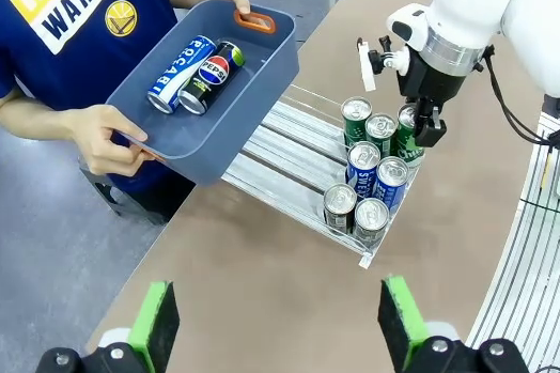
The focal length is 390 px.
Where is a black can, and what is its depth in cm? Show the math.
Position in the image: (219, 67)
Edge pixels: (200, 68), (223, 87)
Apparent span = sqrt((223 - 200)**2 + (87 - 68)**2) = 30 px
True span ~ 4.6 cm
Distance = focal length * true span / apparent span = 390 * 4.6 / 30 = 59.8 cm
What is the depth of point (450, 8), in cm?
37.3
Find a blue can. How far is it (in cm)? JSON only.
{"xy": [162, 94], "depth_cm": 56.1}
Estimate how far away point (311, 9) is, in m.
2.235
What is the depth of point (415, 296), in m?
0.618
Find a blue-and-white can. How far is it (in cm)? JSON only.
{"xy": [392, 169], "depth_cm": 57.7}
